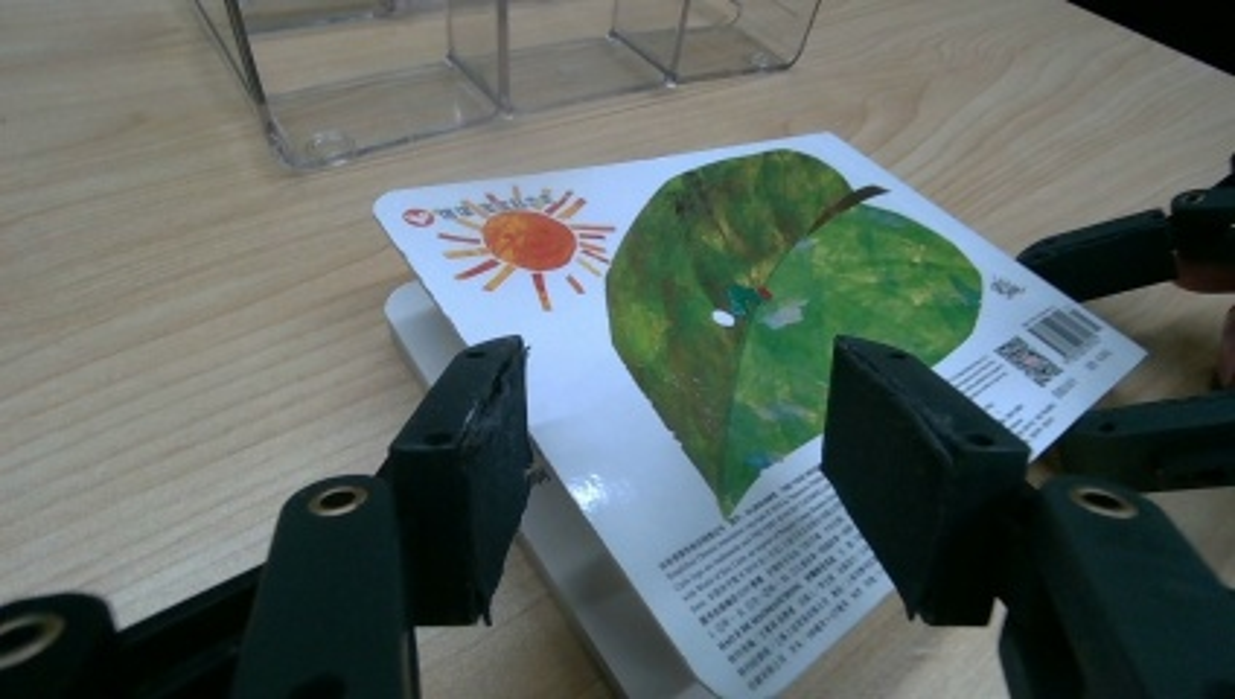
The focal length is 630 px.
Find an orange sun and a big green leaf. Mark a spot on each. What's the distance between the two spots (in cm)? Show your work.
Orange sun: pixel (528, 237), depth ≈ 16.1 cm
Big green leaf: pixel (787, 298), depth ≈ 16.5 cm
Difference in the image plane ≈ 6.9 cm
Depth difference = 16.5 − 16.1 = 0.4 cm
Straight-line distance = √(difference in the image plane² + depth difference²) = √(6.9² + 0.4²) = 6.9 cm
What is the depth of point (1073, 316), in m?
0.188
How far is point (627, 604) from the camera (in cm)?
13.2
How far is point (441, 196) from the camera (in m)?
0.164
